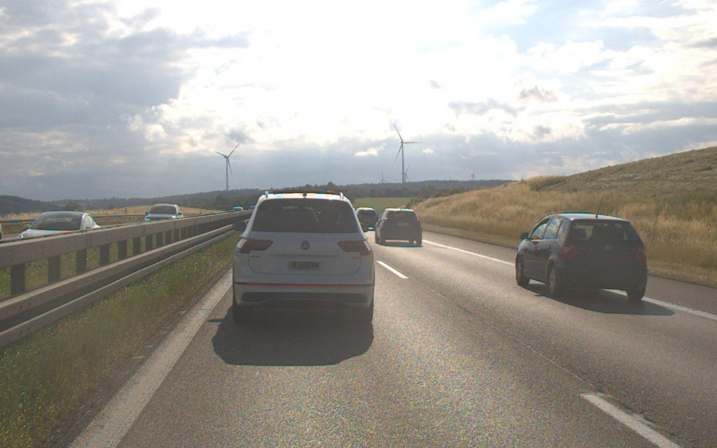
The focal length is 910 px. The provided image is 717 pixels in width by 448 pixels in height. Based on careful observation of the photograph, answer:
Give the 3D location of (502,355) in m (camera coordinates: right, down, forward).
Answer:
(1.47, 1.29, 9.45)

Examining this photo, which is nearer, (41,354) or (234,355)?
(41,354)

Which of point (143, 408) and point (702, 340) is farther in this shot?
point (702, 340)

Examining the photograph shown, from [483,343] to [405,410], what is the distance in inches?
139

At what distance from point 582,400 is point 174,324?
5856 mm

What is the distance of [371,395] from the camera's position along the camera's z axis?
741 cm

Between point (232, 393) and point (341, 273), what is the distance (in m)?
3.58

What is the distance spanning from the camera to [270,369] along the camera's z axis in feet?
27.6

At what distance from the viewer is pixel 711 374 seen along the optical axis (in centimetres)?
876

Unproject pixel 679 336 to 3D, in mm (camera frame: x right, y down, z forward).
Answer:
(3898, 1299, 11288)

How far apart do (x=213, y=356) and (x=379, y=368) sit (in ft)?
5.60

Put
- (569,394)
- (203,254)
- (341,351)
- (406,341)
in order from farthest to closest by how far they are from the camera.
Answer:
(203,254), (406,341), (341,351), (569,394)

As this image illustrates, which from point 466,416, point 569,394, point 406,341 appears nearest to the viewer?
point 466,416

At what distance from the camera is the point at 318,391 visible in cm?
740

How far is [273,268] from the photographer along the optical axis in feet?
35.2

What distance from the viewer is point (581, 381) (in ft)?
26.7

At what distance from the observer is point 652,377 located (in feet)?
27.7

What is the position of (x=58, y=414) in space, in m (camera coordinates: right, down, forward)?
(-2.18, 1.32, 6.53)

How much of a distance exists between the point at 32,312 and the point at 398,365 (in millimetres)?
3470

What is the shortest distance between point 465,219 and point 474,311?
55.2 meters

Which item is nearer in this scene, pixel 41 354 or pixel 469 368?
pixel 41 354

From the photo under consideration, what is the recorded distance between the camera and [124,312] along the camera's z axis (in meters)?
9.38

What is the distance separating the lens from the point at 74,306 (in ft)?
29.0
